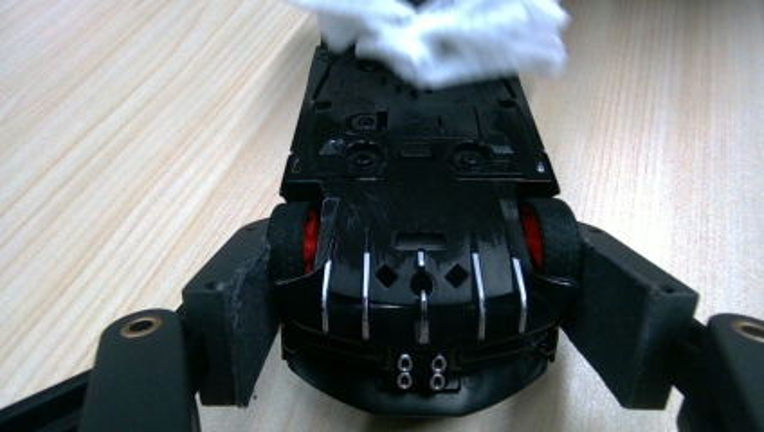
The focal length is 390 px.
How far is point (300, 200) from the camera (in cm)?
8.6
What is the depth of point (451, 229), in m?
0.07
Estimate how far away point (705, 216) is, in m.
0.12
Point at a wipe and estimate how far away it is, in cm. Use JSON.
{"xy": [449, 42], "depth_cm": 10.5}
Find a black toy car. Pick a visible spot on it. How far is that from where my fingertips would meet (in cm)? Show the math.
Where the fingertips would meet: at (415, 242), depth ≈ 11.4 cm
Black toy car: at (426, 240), depth ≈ 7.5 cm
Ahead = object depth − fingertip depth = 7.5 − 11.4 = -3.9 cm
Right of the fingertips ≈ -0.1 cm
Down from the fingertips ≈ -0.3 cm
Distance = √(ahead² + right² + down²) = √((-3.9)² + (-0.1)² + (-0.3)²) = 3.9 cm
